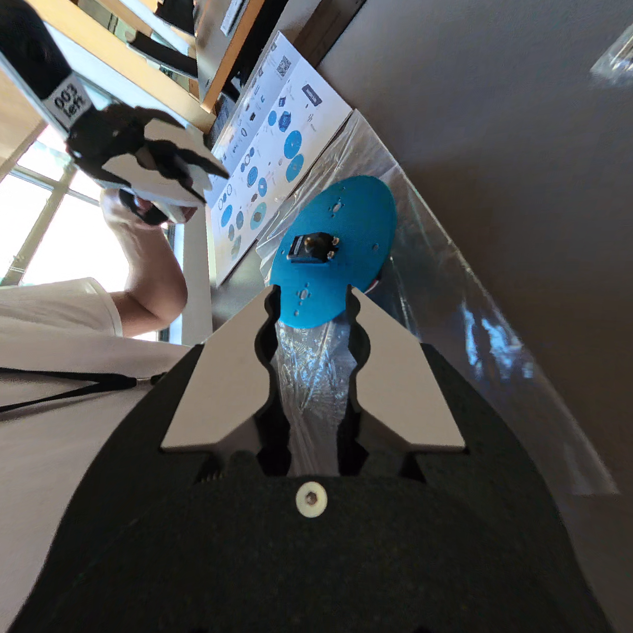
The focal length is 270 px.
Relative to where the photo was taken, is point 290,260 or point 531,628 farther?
point 290,260

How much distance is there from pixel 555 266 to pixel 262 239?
28.8 centimetres

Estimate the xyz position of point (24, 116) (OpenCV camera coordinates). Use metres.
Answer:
(-2.286, -1.561, 2.077)

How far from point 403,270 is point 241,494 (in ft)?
0.53

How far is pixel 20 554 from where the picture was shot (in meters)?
0.18

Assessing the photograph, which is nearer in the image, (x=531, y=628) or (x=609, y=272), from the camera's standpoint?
(x=531, y=628)

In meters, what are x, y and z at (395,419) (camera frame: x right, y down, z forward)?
(0.020, 0.026, 0.068)

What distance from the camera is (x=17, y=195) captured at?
1.93 metres

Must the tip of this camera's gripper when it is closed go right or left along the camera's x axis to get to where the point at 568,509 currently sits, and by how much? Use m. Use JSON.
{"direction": "right", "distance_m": 0.097}

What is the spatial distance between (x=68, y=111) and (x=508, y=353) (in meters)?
0.40

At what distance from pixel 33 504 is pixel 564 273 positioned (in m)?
0.38

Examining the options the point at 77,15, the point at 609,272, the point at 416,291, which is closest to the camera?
the point at 609,272

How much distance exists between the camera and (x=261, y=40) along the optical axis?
0.83 m

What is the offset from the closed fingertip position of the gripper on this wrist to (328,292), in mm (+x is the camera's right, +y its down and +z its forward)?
(9, -1, 26)

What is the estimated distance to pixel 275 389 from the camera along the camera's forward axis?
0.08m

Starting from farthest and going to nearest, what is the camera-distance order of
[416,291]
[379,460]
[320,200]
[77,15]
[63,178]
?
1. [77,15]
2. [63,178]
3. [320,200]
4. [416,291]
5. [379,460]

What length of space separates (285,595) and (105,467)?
46mm

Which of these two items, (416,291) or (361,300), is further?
(416,291)

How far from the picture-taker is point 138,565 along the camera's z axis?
42 mm

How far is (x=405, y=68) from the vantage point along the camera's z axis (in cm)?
22.5

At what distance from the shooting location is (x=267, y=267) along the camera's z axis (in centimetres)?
31.3

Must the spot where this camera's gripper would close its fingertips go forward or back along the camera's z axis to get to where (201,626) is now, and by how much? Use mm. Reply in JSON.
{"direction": "back", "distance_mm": 115}

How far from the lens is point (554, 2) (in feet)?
0.49

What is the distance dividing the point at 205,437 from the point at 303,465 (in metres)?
0.16

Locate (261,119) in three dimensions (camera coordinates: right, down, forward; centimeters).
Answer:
(-8.8, -31.6, 42.6)

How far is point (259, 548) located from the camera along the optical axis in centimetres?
4.4

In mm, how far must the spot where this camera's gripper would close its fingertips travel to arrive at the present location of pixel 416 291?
66
